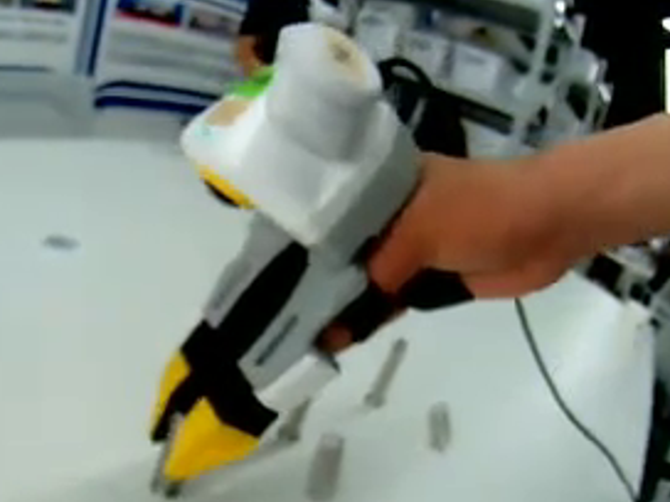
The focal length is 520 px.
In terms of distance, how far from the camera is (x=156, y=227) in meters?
0.638

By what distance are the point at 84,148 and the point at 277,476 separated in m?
0.902

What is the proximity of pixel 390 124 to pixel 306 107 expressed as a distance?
0.040 metres

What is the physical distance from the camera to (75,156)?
90.7 centimetres

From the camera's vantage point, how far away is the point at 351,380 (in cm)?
44.0

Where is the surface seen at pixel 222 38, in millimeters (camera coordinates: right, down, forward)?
(-512, -1162, 2621)

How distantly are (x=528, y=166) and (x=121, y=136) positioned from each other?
2.491 m

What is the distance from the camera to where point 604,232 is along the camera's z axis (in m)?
0.212

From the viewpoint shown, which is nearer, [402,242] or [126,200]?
[402,242]

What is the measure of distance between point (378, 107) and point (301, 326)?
9.0 cm

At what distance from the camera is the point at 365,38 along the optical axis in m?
2.880

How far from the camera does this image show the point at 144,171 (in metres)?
0.922

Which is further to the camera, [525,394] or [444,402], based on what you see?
[525,394]

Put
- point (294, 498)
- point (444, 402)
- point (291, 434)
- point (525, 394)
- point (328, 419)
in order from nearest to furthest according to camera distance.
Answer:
point (294, 498)
point (291, 434)
point (328, 419)
point (444, 402)
point (525, 394)

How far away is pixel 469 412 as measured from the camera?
46.9cm

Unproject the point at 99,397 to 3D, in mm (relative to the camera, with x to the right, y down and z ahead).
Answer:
(-150, 93, 301)

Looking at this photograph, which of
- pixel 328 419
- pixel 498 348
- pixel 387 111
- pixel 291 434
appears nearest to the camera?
pixel 387 111

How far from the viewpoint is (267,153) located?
7.09 inches

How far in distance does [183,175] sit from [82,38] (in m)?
1.553

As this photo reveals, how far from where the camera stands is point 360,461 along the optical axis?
34.1 cm

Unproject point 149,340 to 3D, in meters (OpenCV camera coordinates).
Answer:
(-0.144, 0.069, 0.384)

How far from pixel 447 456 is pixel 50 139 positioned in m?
1.026

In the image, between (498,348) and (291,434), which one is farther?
(498,348)
